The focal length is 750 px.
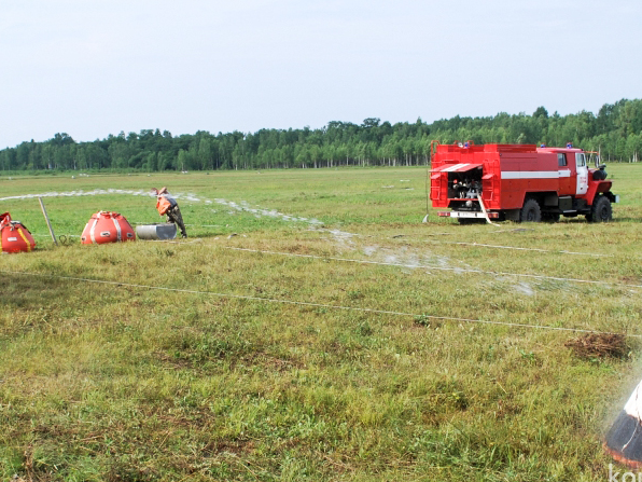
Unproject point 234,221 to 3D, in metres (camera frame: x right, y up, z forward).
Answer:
(-3.01, 0.67, 25.98)

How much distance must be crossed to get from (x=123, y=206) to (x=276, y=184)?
30.3m

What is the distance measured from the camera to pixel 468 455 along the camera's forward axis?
4.88 m

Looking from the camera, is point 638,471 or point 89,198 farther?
point 89,198

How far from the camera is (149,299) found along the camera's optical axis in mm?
9939

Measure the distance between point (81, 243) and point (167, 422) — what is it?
40.5ft

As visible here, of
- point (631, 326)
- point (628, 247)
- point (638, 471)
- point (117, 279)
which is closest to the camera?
point (638, 471)

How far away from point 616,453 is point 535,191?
20.0 meters

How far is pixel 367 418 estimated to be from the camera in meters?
5.48

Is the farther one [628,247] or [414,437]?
[628,247]

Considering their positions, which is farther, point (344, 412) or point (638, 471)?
point (344, 412)

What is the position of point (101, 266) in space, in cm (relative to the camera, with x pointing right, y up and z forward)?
(-368, -43, 1251)

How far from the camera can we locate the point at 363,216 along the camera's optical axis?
27962 millimetres

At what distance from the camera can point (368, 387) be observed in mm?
6207

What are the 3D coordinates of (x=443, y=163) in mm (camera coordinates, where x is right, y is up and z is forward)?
(3980, 2526, 24448)

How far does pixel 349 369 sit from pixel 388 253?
845 centimetres

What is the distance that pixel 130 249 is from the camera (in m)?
14.6

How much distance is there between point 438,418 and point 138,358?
306 centimetres

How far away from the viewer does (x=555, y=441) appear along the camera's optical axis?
16.7ft

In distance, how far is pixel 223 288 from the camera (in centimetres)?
1083

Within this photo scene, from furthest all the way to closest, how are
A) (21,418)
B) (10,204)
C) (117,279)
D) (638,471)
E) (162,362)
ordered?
(10,204) > (117,279) > (162,362) > (21,418) > (638,471)

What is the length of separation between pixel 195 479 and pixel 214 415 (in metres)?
1.08

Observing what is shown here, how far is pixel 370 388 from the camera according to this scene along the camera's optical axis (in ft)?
20.2
